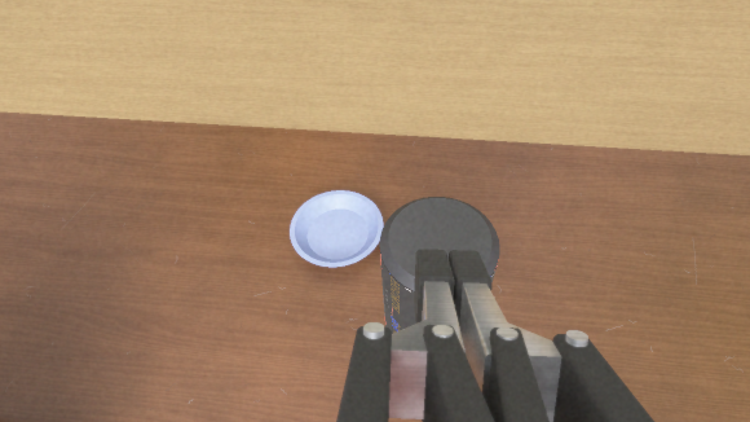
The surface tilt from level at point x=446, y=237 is 0 deg.
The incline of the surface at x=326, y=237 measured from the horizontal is 0 deg.
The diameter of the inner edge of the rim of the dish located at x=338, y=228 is 0.064m.
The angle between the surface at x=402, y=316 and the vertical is 0 deg.
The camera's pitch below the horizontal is 53 deg.
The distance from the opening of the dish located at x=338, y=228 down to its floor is 0.009m.
